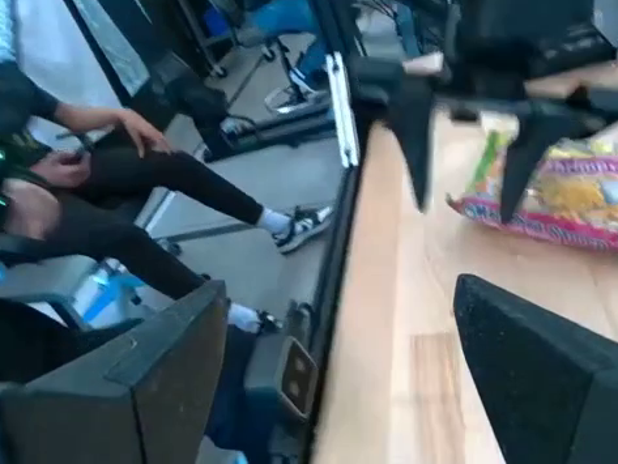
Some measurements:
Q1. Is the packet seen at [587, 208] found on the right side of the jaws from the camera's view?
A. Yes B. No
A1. A. Yes

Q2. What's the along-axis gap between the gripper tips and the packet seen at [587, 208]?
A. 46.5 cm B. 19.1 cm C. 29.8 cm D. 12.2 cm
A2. B. 19.1 cm

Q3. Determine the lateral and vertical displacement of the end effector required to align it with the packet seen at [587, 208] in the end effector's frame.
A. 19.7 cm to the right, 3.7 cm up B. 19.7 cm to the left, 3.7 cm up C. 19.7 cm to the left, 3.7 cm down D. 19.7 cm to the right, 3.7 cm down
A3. D. 19.7 cm to the right, 3.7 cm down

